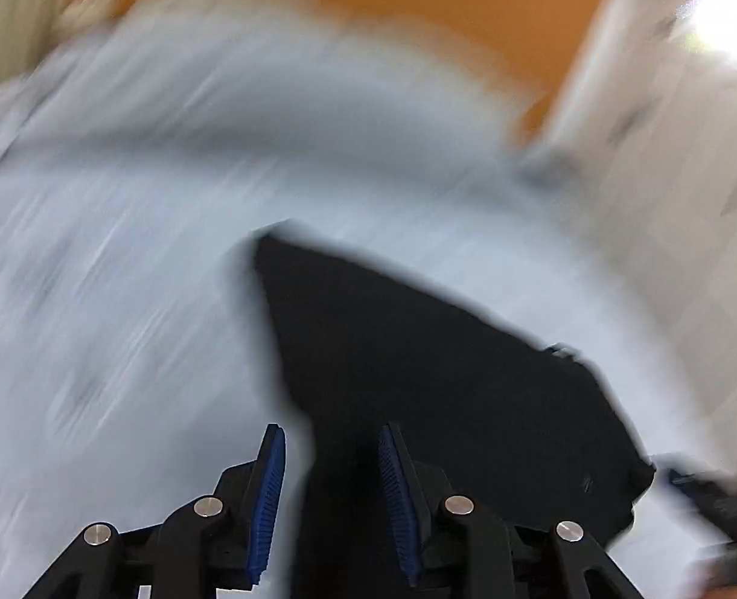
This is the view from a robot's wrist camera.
<question>Who's closer to the camera, the spot at pixel column 12, row 392 or the spot at pixel column 315, row 208?</question>
<answer>The spot at pixel column 12, row 392.</answer>
<question>Depth estimate for the spot at pixel column 133, row 182, please. Round it.</question>
<answer>Approximately 48 cm.</answer>
<question>From the camera's point of view, is the spot at pixel column 366, row 96 or the spot at pixel column 201, row 56 farther away?</question>
<answer>The spot at pixel column 366, row 96.</answer>
<question>Length of the straight line joining the spot at pixel column 12, row 392 and the spot at pixel column 213, row 258? Round it.</question>
<answer>Approximately 28 cm.</answer>
<question>Could you estimate how far the spot at pixel column 213, row 258 is from the camera? Round it.</question>
<answer>Approximately 42 cm.</answer>
<question>Tell me if the spot at pixel column 308, row 191 is nearer to the camera than 49 cm. Answer yes or no.</question>
<answer>No.</answer>
